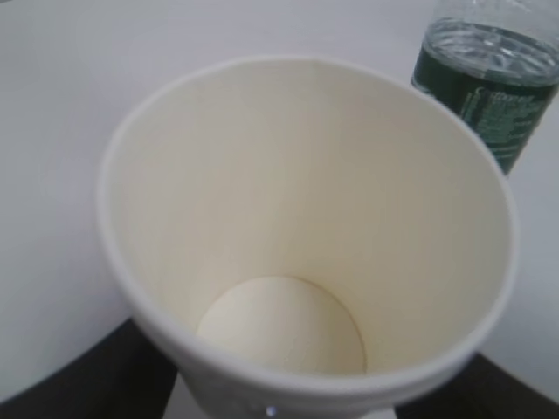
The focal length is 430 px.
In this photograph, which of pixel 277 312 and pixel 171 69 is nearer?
pixel 277 312

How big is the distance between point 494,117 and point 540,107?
1.9 cm

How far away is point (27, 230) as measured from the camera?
0.195 metres

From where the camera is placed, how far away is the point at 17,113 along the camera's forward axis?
0.857 ft

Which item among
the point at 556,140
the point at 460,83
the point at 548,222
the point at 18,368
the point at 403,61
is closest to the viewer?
the point at 18,368

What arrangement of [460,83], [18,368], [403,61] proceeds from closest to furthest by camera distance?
1. [18,368]
2. [460,83]
3. [403,61]

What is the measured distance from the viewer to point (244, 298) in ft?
0.559

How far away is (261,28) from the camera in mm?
391

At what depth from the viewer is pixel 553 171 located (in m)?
0.258

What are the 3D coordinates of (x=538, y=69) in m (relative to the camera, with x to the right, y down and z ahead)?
(0.107, -0.052, 0.179)

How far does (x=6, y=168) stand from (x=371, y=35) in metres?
0.316

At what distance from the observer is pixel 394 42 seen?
15.38 inches

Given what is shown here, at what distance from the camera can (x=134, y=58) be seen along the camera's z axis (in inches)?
12.92

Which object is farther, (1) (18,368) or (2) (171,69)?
(2) (171,69)

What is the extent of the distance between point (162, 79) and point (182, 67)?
0.023 m

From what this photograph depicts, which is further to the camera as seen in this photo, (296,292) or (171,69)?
(171,69)

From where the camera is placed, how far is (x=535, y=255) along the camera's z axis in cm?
20.7

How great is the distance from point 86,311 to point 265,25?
310mm

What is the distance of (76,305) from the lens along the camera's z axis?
0.169 m

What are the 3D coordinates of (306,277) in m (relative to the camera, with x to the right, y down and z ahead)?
(0.011, 0.033, 0.174)

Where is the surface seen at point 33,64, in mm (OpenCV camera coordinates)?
(-175, -93, 309)

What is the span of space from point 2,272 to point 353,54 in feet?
0.977

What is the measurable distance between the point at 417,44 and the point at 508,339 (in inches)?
11.61
